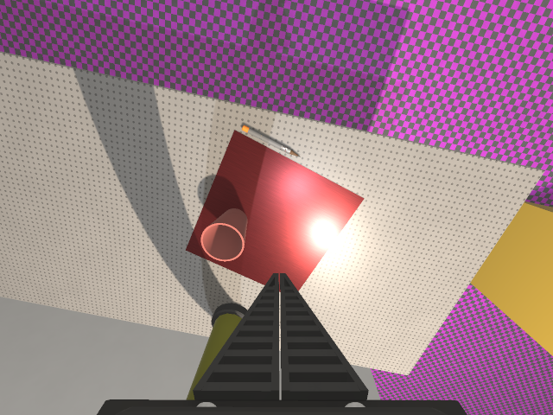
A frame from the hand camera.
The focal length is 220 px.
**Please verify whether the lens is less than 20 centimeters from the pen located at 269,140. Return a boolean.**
False

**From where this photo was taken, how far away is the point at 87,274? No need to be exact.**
Approximately 49 centimeters.

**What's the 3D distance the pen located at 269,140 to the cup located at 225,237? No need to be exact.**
Approximately 19 centimeters.

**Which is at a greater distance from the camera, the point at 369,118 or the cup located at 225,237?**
The point at 369,118.

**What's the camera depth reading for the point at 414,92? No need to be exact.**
Approximately 103 centimeters.

